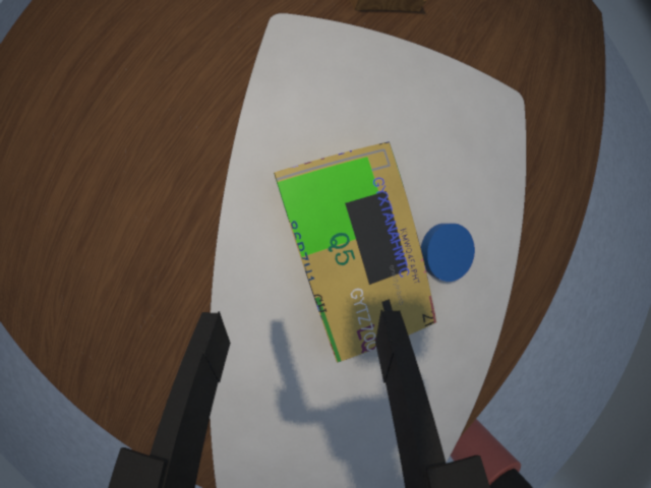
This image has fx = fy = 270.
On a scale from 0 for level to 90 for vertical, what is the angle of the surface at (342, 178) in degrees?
About 0°.

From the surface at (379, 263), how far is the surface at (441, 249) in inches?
About 2.3 inches.

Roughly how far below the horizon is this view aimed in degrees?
About 81°.

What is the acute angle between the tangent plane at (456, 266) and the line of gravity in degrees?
About 90°.

